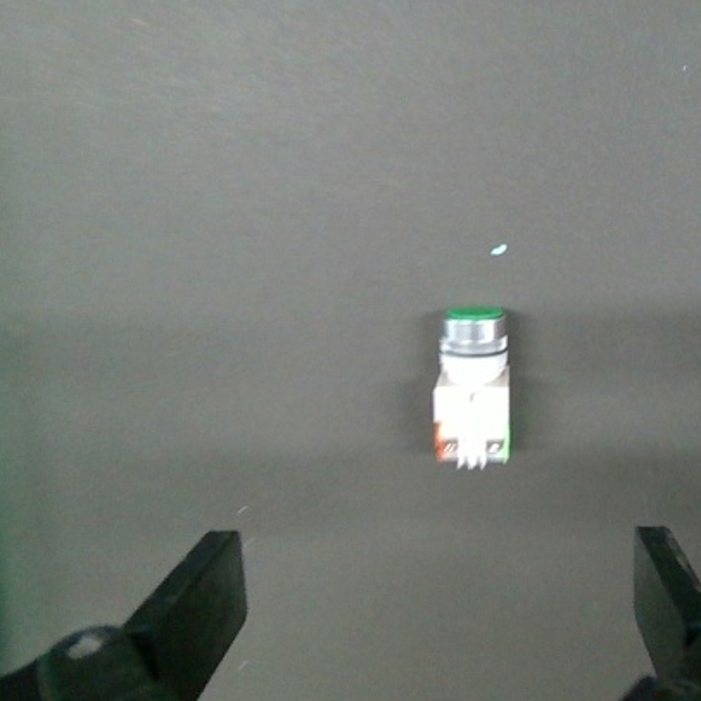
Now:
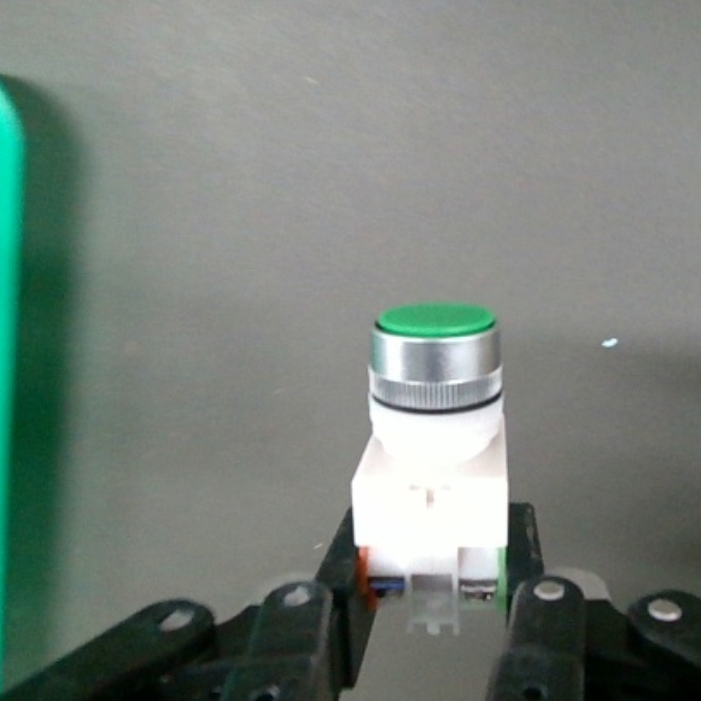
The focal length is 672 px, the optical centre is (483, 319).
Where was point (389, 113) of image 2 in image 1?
[226, 42]
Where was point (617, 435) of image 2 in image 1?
[526, 347]
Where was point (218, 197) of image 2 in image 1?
[73, 161]
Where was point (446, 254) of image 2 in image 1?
[313, 182]
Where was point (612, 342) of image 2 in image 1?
[501, 249]
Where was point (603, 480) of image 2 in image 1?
[521, 397]
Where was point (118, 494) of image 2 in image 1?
[38, 481]
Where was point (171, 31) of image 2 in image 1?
out of view
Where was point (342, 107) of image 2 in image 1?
[178, 45]
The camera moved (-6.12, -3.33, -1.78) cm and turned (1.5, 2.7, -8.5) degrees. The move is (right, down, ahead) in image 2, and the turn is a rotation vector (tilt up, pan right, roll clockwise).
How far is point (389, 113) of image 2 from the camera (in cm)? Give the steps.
Same point in image 1: (226, 42)
Lens distortion: small
Without the rotation = (226, 42) rotated by (-1.5, -2.7, 8.5) degrees = (235, 20)
Disparity in x = 235 - 389 = -154 px
Pixels from centre = 235 - 483 = -248 px
Depth = (focal length × move right - pixels from centre × move ahead) / disparity = (672 × (-6.12) - (-248) × (-1.78)) / (-154) = (-4112.64 - 441.44) / (-154) = -4554.08 / (-154) = 29.6 cm
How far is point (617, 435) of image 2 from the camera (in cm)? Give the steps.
Same point in image 1: (526, 347)
Lens distortion: small
Without the rotation = (526, 347) rotated by (-1.5, -2.7, 8.5) degrees = (489, 368)
Disparity in x = 489 - 617 = -128 px
Pixels from centre = 489 - 483 = 6 px
Depth = (focal length × move right - pixels from centre × move ahead) / disparity = (672 × (-6.12) - 6 × (-1.78)) / (-128) = (-4112.64 - (-10.68)) / (-128) = -4101.96 / (-128) = 32.0 cm
